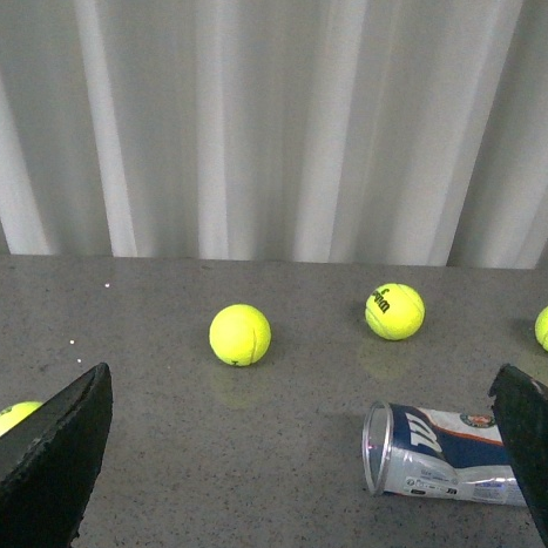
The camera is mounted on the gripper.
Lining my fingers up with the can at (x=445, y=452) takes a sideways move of 14.1 centimeters to the right.
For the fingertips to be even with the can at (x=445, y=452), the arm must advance 17.6 centimeters.
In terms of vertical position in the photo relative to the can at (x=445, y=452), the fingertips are further up.
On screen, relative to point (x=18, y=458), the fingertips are higher.
